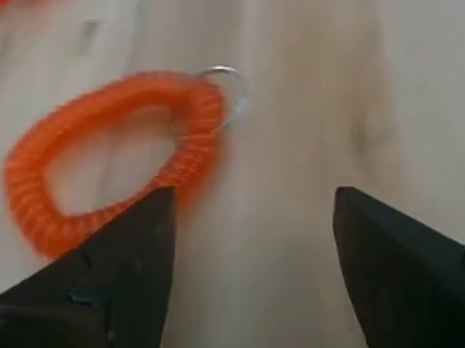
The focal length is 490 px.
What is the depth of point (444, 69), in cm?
14.7
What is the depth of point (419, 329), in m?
0.072
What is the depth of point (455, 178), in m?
0.125
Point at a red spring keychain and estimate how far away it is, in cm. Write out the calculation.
Location: (186, 93)
Endpoints: (9, 198), (240, 110)
Apparent size = √((240 - 9)² + (198 - 110)²) = 247 px
Real size ≈ 6.5 cm
Depth = focal length · real size / apparent size = 490 · 6.5 / 247 = 12.9 cm
